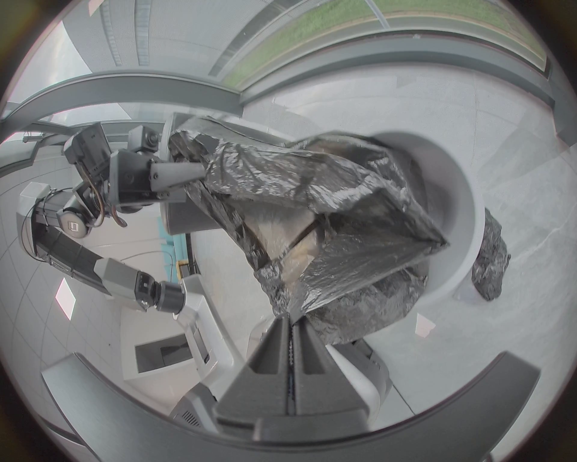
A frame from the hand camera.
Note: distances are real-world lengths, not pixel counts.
From the point at (277, 114), how far is the point at (223, 96)? Say it as you would aloud.
Answer: Eighteen inches.
Who is nearer to the camera, the point at (218, 97) or the point at (210, 343)?
Answer: The point at (210, 343).
Please estimate how far the point at (194, 331) lies from the point at (210, 343). Say it as you would aloud.
Answer: Three inches.
Depth of the point at (269, 100) from the viewer? Say it as you would aloud.
Answer: Twenty-five inches.
